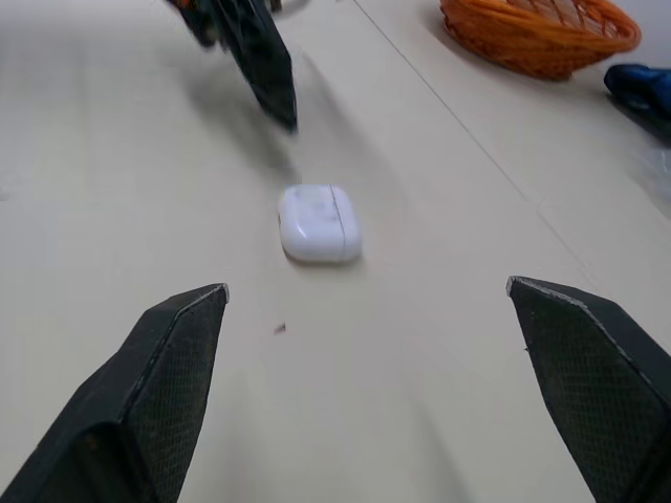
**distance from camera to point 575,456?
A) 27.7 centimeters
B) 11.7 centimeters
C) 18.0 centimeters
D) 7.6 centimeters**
D)

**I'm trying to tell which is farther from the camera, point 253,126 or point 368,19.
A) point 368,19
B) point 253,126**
A)

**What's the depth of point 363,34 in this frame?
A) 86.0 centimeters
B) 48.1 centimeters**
B)

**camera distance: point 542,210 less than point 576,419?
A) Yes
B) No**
B)

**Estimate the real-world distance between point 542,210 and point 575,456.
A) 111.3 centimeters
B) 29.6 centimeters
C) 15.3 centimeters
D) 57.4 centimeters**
B)

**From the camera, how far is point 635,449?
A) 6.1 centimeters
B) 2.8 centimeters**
A)

